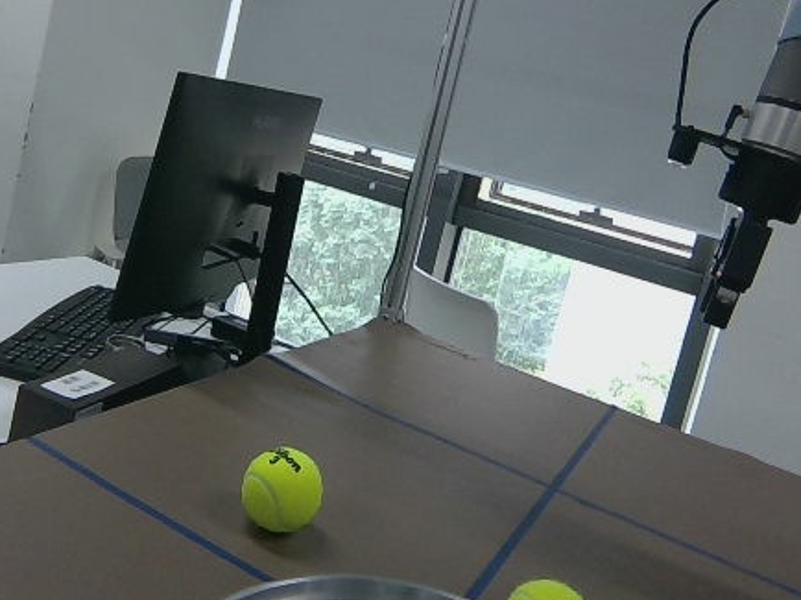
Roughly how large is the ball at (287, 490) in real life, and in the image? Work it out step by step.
Actual size: about 6.6 cm
Edge pixels: (242, 490), (322, 490)
Size in pixels = 322 - 242 = 80 px
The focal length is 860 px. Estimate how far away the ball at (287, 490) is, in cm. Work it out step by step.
Depth = focal length * actual size / size in pixels = 860 * 6.6 / 80 = 71.0 cm
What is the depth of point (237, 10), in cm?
297.1
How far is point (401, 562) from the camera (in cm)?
72.4
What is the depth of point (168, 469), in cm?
78.1
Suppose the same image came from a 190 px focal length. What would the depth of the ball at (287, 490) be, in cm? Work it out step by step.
Depth = focal length * actual size / size in pixels = 190 * 6.6 / 80 = 15.7 cm
